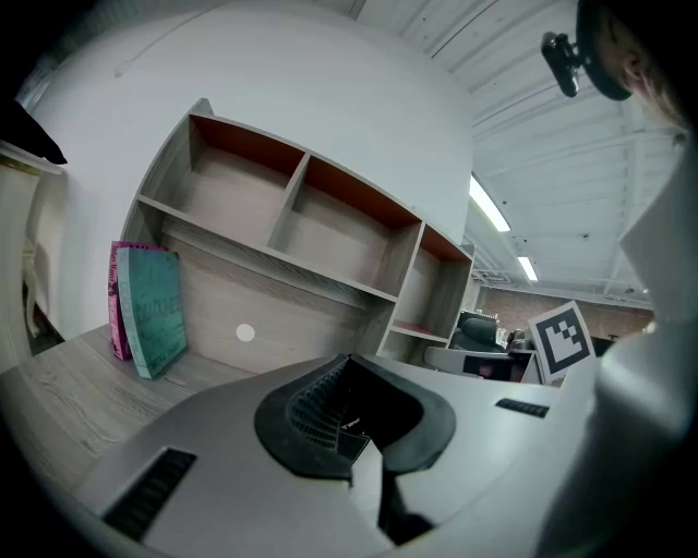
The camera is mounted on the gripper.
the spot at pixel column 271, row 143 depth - 265 mm
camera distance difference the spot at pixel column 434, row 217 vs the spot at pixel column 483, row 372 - 438 mm
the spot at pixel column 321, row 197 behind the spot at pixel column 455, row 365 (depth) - 270 mm
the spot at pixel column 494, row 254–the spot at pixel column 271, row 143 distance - 4385 mm
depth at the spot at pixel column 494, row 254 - 2955 mm
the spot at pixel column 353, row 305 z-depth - 469 mm
